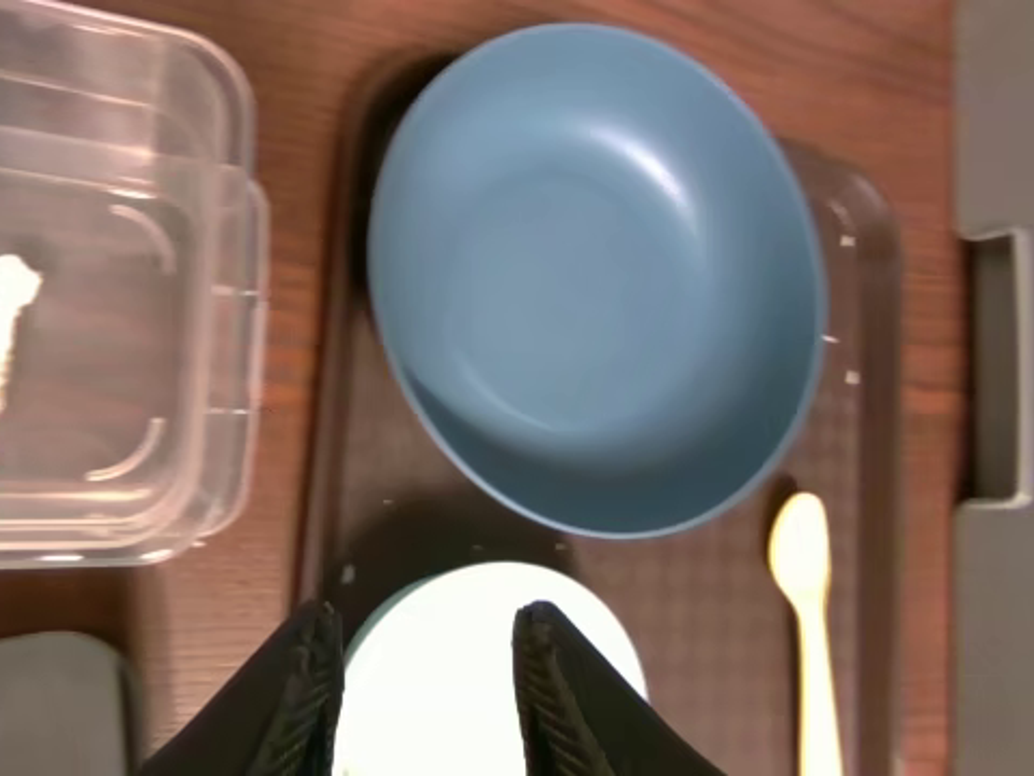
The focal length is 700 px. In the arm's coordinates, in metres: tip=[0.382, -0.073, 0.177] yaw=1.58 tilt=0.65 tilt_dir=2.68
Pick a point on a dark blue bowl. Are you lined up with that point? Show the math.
Dark blue bowl: pixel (597, 272)
Where the gripper would land if it went straight down: (260, 529)
Gap right in the image: about 0.149 m
Gap up in the image: about 0.116 m
Image right, in the arm's axes = (cos(yaw), sin(yaw)) = (cos(1.58), sin(1.58)) = (-0.009, 1.000)
Image up, in the arm's axes = (-sin(yaw), cos(yaw)) = (-1.000, -0.009)
Move = gap right * image right + gap up * image up = 0.149 * (-0.009, 1.000) + 0.116 * (-1.000, -0.009) = (-0.117, 0.148) m
Target = tip + move = (0.382, -0.073) + (-0.117, 0.148) = (0.265, 0.075) m
Distance to move = sqrt((-0.117)^2 + 0.148^2) = 0.189 m
Lined up (within 0.02 m)? 0.189 >= 0.02, so no
